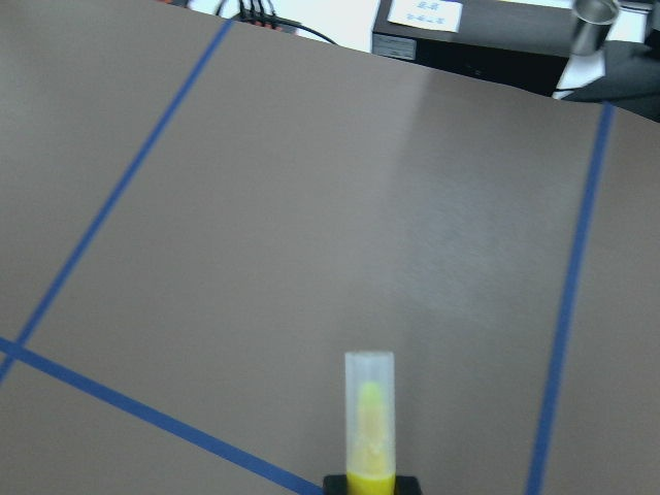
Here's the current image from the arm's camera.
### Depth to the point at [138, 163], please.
57.6 centimeters

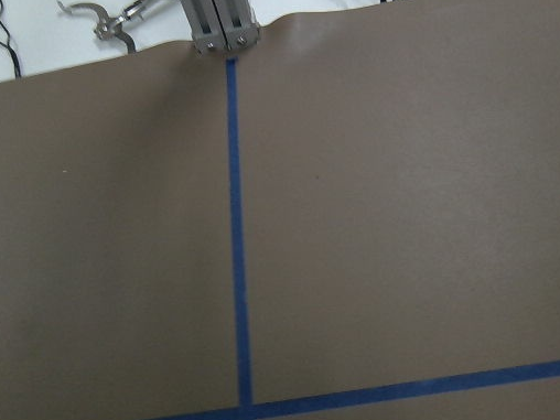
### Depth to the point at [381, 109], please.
47.1 centimeters

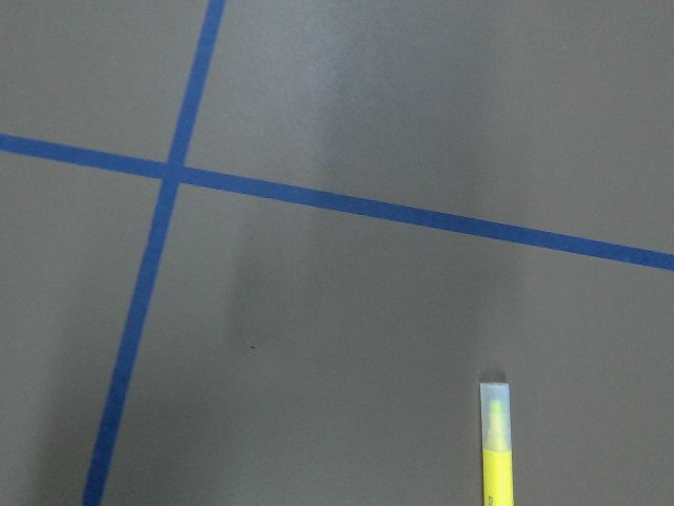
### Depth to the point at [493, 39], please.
25.5 centimeters

